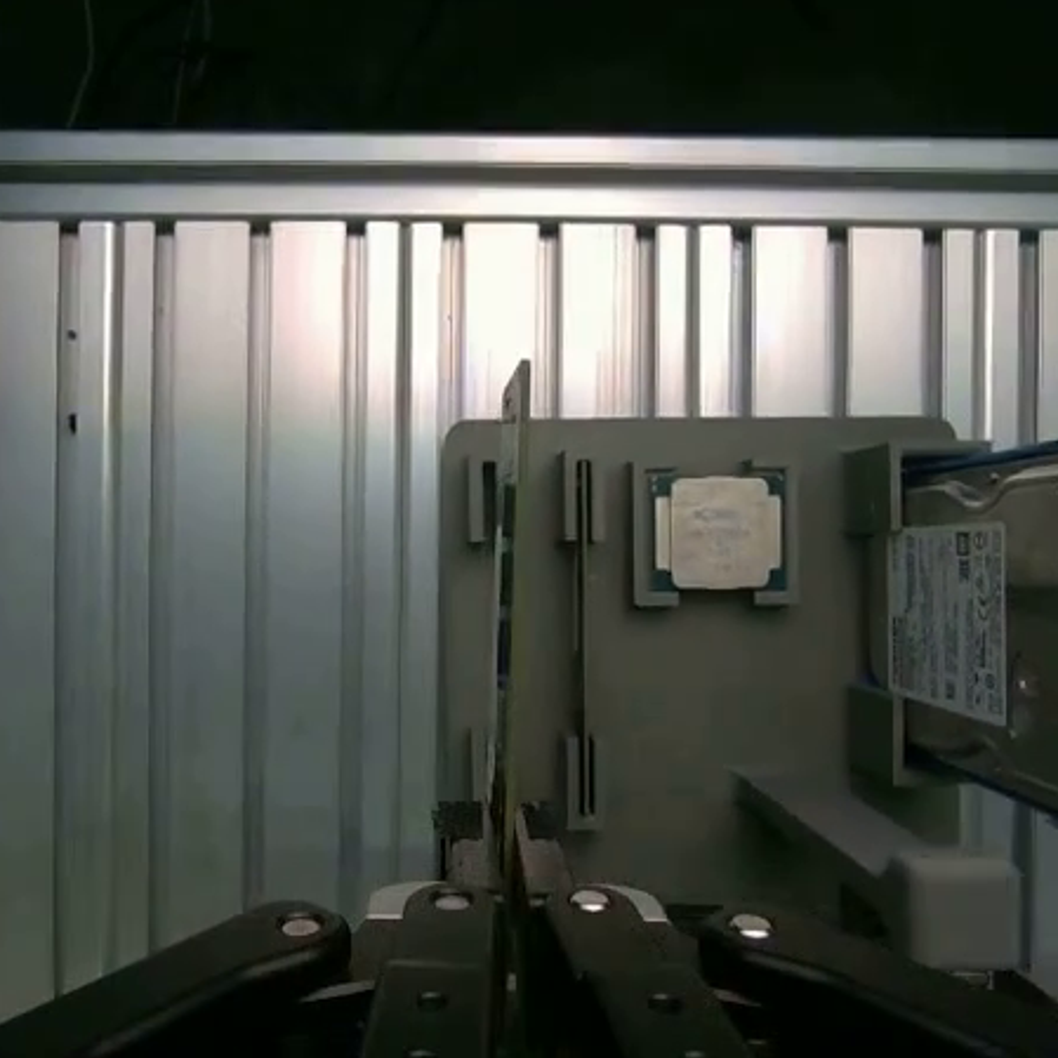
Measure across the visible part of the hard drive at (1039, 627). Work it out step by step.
Actual size ≈ 10.5 cm
Edges: (1039, 446), (1039, 809)
Size in the image = 809 - 446 = 363 px
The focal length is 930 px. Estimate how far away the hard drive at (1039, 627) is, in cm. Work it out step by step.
Depth = focal length · actual size / size in the image = 930 · 10.5 / 363 = 26.9 cm
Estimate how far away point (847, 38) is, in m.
1.08
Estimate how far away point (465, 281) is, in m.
0.38
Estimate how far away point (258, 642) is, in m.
0.38
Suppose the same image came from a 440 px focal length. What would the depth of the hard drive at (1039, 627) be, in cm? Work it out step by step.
Depth = focal length · actual size / size in the image = 440 · 10.5 / 363 = 12.7 cm
